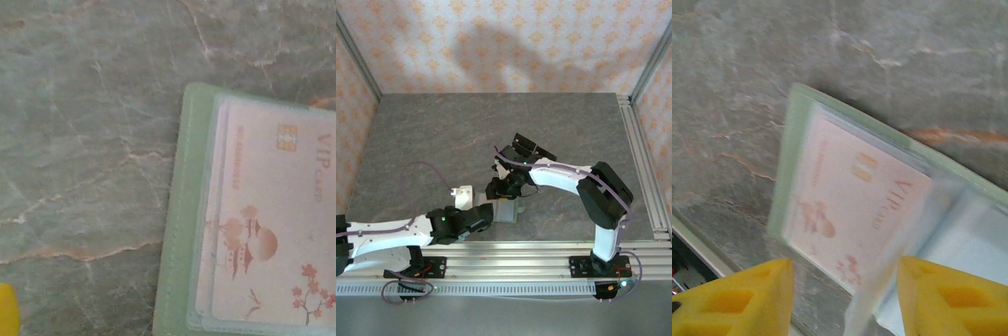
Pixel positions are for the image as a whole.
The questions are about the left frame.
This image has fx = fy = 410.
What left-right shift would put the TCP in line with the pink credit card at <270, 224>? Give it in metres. right: 0.022 metres
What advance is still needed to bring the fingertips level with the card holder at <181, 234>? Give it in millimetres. roughly 63 millimetres
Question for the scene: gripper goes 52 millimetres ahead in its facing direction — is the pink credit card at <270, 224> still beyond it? yes
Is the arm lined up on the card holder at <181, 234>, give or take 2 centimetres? no
